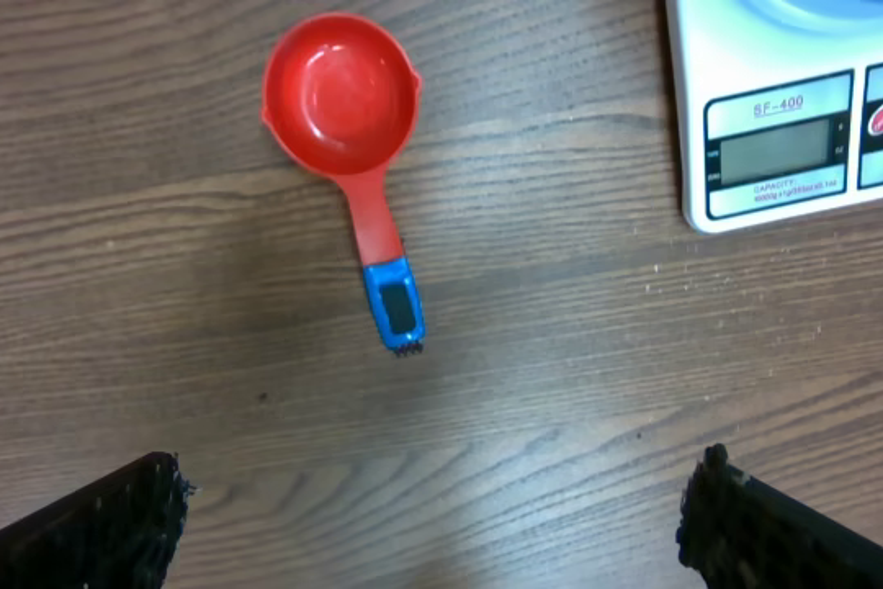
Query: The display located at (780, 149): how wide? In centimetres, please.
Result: 2.1 cm
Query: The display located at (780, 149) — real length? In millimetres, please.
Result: 51 mm
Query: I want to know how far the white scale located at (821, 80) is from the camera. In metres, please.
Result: 0.231 m
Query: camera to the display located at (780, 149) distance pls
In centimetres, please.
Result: 24.1 cm
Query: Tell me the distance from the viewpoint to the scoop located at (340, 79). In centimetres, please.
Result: 23.8 cm
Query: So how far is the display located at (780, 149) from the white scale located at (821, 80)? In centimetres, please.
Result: 3.2 cm
